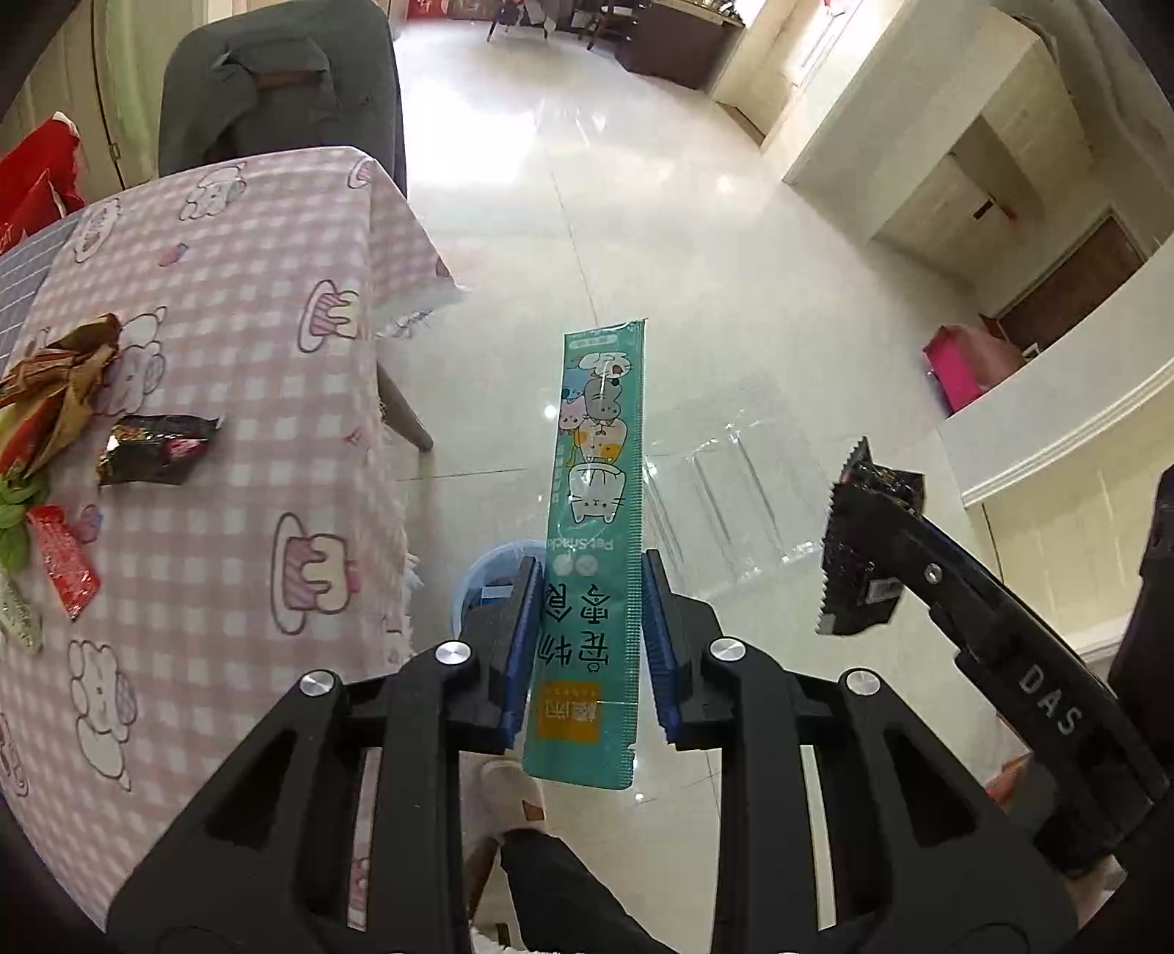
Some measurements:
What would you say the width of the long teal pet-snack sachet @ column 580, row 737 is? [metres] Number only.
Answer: 0.026
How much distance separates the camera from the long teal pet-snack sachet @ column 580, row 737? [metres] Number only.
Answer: 0.098
